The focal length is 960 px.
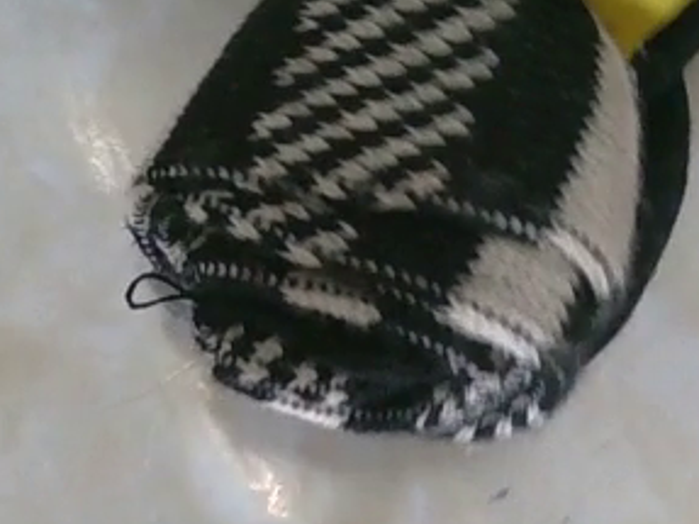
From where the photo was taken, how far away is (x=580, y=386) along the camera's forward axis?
140 mm

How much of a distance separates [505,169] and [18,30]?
0.296 feet

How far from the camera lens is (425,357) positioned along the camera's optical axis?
10.5 cm

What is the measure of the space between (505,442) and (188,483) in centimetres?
4.5

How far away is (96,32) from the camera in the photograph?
0.153 meters

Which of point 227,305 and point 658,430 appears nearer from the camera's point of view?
point 227,305

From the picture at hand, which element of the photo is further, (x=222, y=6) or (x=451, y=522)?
(x=222, y=6)

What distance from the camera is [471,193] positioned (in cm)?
9.8

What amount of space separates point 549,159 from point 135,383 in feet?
0.223

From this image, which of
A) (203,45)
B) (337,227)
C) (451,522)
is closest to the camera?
(337,227)

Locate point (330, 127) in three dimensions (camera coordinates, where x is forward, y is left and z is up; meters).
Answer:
(0.101, 0.002, 0.014)

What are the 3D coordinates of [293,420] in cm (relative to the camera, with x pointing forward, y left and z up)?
(13.5, 0.8, -2.3)

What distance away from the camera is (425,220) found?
9.9cm

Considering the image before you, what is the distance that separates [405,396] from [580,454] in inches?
1.47

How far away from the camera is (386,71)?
0.101m

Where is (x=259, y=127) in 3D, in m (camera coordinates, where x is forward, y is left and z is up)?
(0.102, 0.009, 0.014)

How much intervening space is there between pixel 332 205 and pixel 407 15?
2.1cm

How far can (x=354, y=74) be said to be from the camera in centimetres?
10.2

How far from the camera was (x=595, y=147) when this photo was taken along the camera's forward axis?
102mm

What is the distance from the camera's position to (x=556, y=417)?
13.9 cm

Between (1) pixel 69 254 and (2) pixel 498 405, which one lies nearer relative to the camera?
(2) pixel 498 405

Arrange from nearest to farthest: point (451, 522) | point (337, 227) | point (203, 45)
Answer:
point (337, 227)
point (451, 522)
point (203, 45)

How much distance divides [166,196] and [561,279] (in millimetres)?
44
